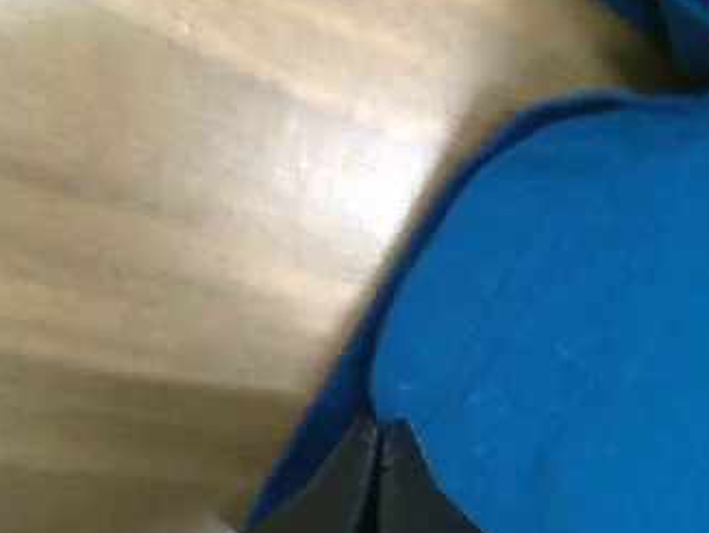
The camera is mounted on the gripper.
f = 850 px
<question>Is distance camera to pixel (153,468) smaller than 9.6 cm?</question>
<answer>no</answer>
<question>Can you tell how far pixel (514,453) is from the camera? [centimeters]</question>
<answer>17 cm, roughly.</answer>
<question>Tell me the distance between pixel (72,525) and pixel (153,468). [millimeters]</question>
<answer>Somewhere around 15 mm.</answer>
